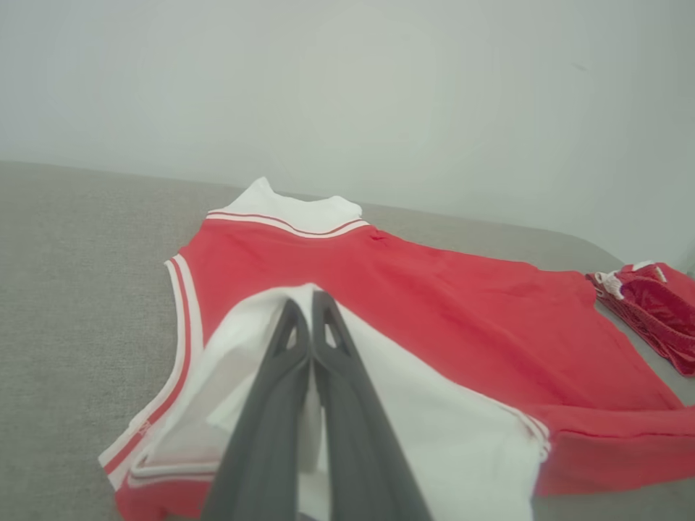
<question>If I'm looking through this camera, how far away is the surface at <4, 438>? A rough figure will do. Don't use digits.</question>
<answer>Fourteen centimetres</answer>
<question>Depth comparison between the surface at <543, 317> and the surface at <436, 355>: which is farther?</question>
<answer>The surface at <543, 317></answer>
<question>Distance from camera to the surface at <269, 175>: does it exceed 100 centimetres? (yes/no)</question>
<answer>No</answer>
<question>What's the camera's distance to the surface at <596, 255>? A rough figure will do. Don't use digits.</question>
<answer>Sixty centimetres</answer>
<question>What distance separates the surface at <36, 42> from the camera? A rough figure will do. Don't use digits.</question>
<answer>Thirty-nine centimetres</answer>
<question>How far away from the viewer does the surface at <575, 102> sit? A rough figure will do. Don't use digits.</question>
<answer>Sixty-eight centimetres</answer>
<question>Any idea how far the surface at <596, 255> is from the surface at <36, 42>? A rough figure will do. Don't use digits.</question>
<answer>Eighty-four centimetres</answer>
